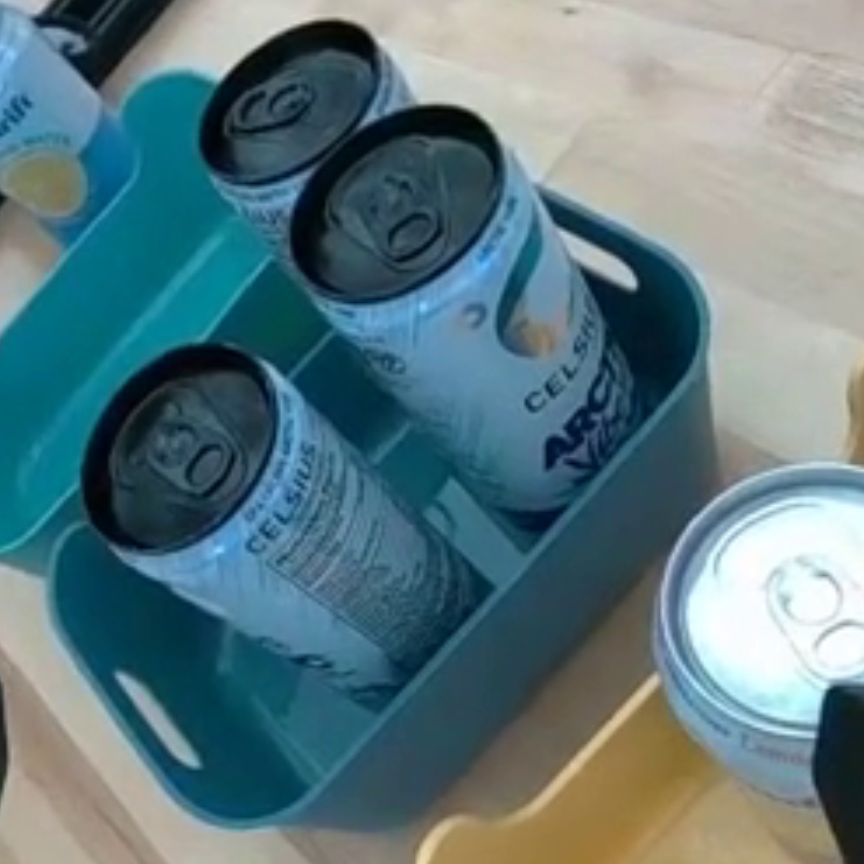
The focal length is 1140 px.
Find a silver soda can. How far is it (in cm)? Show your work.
Location: (246, 508)
Edges: (195, 603), (351, 447)
Span in pixels = √((351 − 195)² + (603 − 447)²) = 221 px
Physical span ≈ 5.2 cm
Depth = focal length × physical span / span in pixels = 1140 × 5.2 / 221 = 26.8 cm
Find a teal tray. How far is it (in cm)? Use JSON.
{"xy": [169, 281], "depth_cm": 52.9}
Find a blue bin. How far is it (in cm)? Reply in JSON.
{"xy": [278, 753], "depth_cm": 39.1}
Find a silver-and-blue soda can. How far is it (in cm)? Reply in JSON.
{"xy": [12, 106], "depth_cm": 49.8}
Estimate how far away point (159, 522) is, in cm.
25.7
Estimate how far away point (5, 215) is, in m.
0.647
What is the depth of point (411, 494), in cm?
41.9
